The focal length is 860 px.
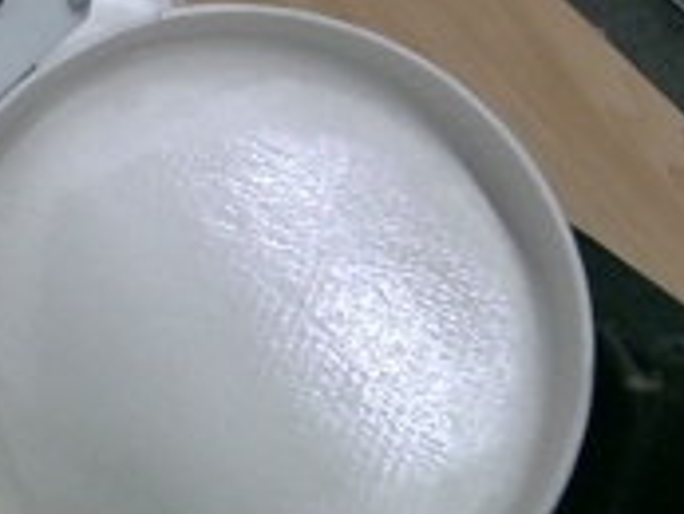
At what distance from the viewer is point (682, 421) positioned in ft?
0.258

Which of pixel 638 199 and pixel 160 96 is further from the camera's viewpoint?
pixel 638 199

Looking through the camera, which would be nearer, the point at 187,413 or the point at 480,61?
the point at 187,413

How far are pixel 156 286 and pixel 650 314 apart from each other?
1.73 inches

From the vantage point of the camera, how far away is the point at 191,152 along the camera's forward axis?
0.077m

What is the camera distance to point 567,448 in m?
0.075

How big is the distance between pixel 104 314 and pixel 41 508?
0.017 meters

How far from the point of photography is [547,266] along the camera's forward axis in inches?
3.18

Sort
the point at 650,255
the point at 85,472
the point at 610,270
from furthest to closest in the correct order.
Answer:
the point at 650,255
the point at 610,270
the point at 85,472

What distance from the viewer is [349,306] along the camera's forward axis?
7.8 cm

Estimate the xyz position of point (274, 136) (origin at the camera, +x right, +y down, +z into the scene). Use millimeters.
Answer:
(-6, -11, 79)

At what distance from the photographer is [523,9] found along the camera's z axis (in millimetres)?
470

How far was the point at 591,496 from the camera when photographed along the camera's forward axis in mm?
83

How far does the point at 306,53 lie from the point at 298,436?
3.5 centimetres

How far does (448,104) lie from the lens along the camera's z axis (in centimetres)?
8.1

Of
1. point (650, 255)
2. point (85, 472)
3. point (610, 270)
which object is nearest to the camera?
point (85, 472)

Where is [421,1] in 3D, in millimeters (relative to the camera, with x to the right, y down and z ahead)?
(39, -133, 462)

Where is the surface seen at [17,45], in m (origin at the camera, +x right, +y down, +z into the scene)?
(-0.068, -0.045, 0.171)

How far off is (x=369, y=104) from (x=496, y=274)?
0.019m

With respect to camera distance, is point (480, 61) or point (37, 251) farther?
point (480, 61)

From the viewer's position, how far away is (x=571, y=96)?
0.452 m

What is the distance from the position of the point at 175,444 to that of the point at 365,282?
2.2 cm
